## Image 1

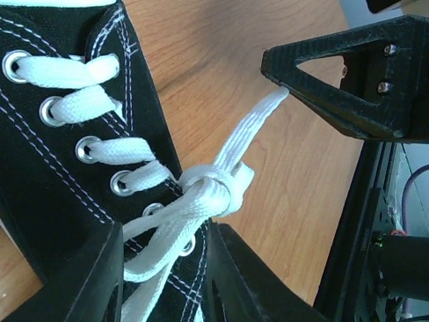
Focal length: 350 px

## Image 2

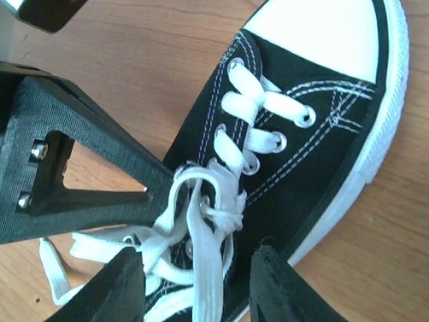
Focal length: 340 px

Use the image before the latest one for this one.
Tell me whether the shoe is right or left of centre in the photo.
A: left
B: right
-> A
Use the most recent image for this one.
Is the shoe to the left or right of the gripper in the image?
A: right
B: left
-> A
